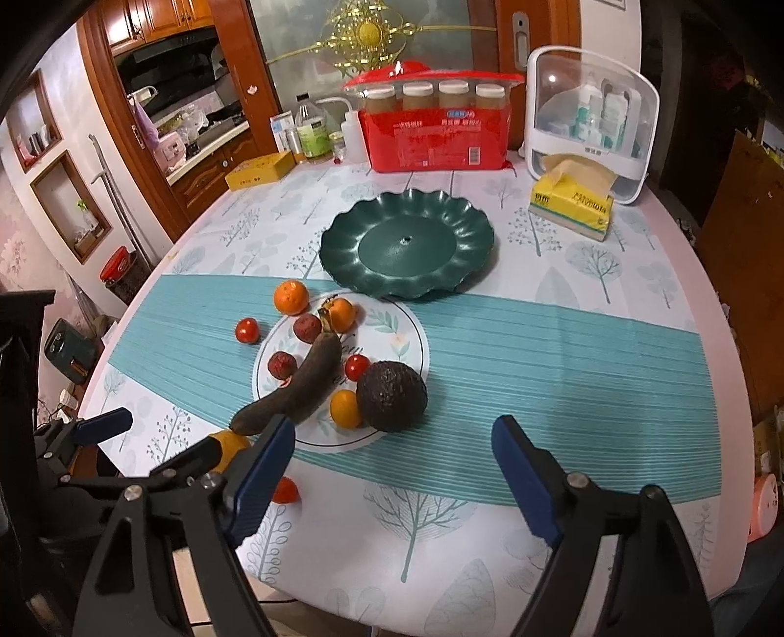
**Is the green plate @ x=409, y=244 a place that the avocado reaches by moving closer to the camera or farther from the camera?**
Farther.

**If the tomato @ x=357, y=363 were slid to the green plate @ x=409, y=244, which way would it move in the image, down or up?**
Up.

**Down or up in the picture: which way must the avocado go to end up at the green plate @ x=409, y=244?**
Up.

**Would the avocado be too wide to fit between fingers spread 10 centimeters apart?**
Nope.

